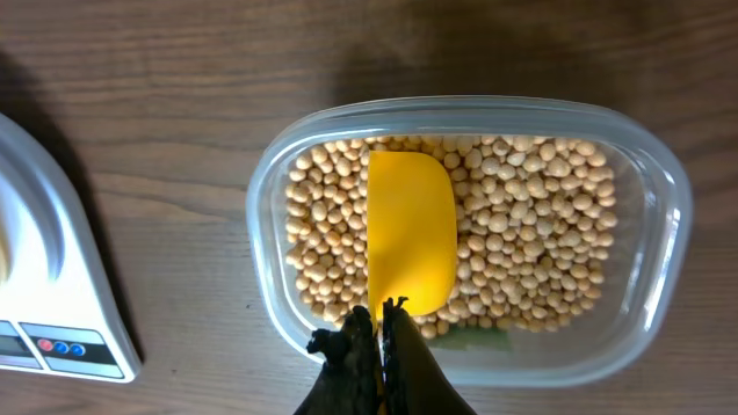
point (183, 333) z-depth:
28.4 centimeters
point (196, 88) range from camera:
20.9 centimeters
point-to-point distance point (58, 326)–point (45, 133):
14.0 centimeters
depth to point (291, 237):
16.3 centimeters
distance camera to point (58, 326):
27.0 centimeters
